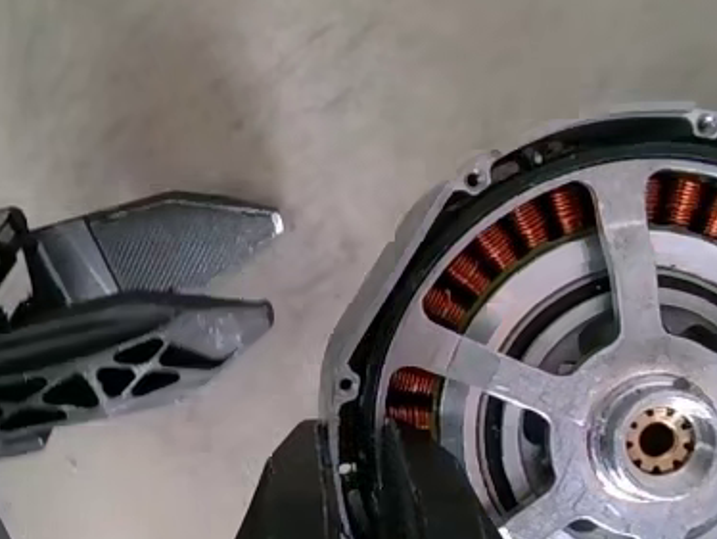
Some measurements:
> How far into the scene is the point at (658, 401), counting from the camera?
roughly 9.7 cm
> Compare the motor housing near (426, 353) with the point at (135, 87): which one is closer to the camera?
the motor housing near (426, 353)
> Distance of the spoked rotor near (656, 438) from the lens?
roughly 9.8 cm
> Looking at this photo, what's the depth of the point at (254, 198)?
roughly 21.1 cm
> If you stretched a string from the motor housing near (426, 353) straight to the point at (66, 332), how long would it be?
roughly 8.5 cm
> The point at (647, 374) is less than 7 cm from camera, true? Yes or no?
no
